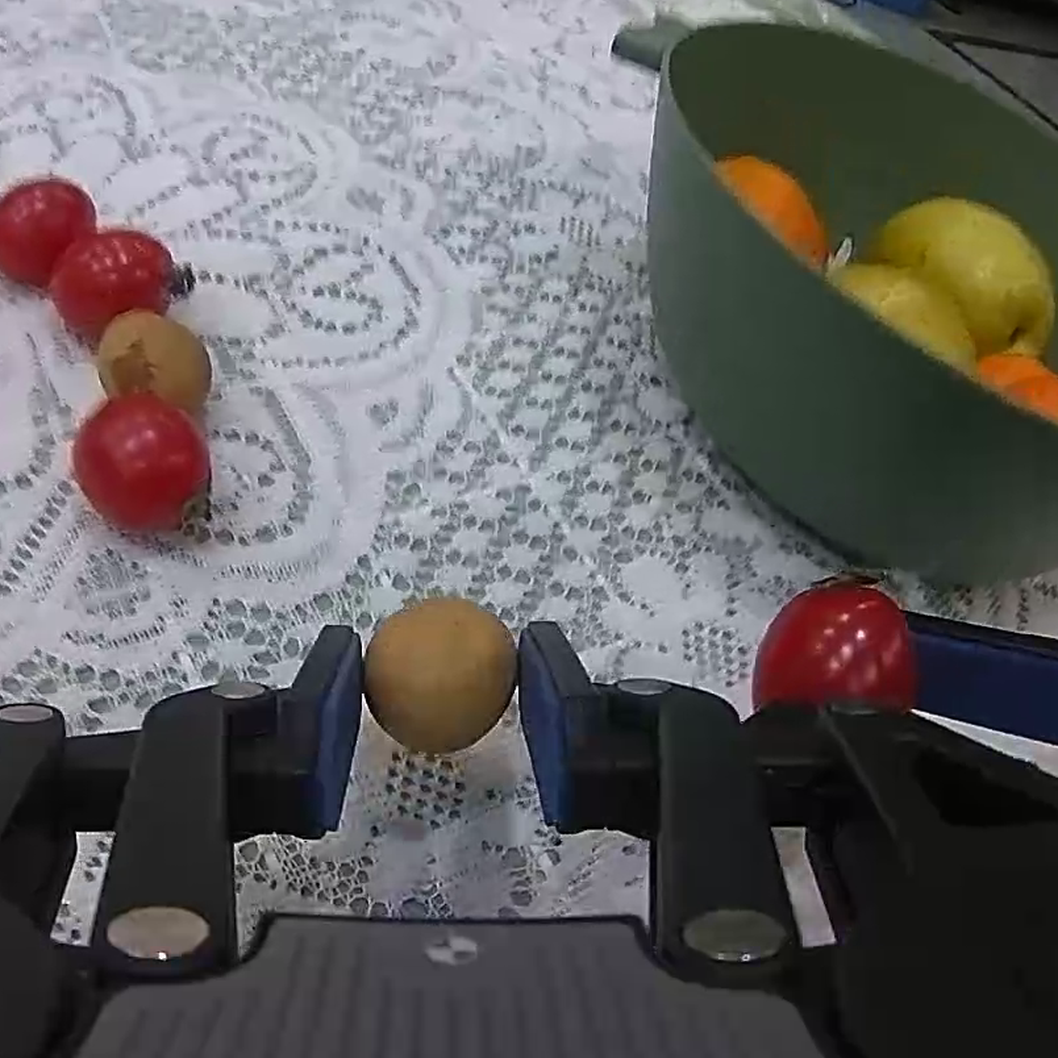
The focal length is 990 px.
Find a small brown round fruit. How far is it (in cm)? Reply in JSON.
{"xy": [441, 674], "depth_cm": 14.2}
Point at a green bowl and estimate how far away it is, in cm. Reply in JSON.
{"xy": [840, 403], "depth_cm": 19.5}
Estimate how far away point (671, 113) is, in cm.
21.6
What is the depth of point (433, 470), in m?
0.238
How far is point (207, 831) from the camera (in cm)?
7.4
